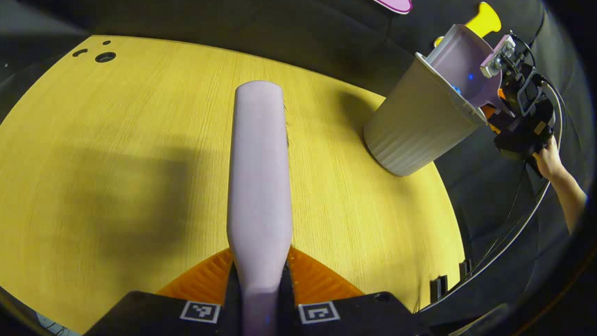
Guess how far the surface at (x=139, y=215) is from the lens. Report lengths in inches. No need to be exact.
9 inches from the camera.
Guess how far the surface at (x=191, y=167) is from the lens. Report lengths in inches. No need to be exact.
11 inches from the camera.
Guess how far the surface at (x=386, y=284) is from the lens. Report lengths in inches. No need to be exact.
13 inches from the camera.
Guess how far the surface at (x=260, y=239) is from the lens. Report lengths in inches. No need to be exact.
4 inches from the camera.
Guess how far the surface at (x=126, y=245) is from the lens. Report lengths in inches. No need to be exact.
7 inches from the camera.
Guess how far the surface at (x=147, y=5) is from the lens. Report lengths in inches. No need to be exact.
11 inches from the camera.
